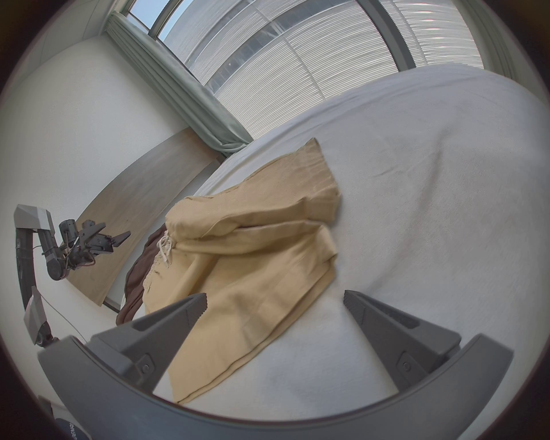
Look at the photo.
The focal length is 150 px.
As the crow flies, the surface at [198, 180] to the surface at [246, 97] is 77.2 centimetres.
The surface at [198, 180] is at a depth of 109.9 centimetres.
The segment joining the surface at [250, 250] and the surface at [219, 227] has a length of 3.7 centimetres.
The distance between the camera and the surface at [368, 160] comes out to 13.9 centimetres.
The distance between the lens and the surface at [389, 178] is 10.7 centimetres.
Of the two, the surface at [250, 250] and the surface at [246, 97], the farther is the surface at [246, 97].
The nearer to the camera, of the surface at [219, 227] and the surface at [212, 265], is the surface at [219, 227].
